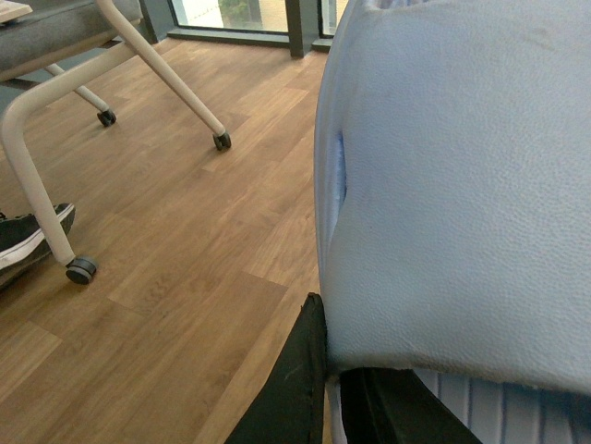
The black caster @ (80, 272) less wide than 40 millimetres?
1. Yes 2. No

2

